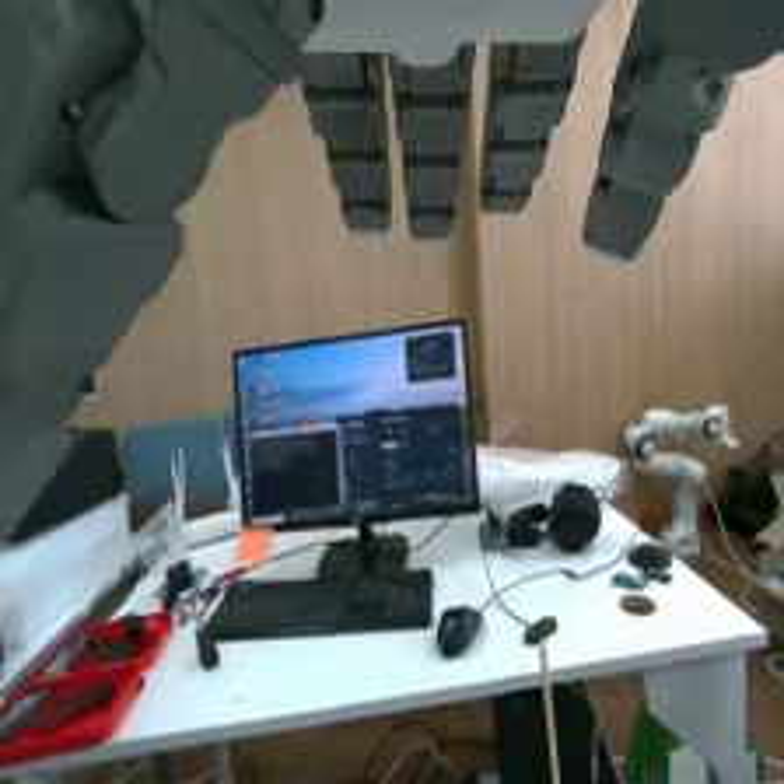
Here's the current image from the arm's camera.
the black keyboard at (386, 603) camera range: 92.0 cm
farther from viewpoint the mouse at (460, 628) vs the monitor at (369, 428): the monitor
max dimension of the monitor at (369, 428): 53.1 cm
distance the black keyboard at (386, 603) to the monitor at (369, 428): 29.7 cm
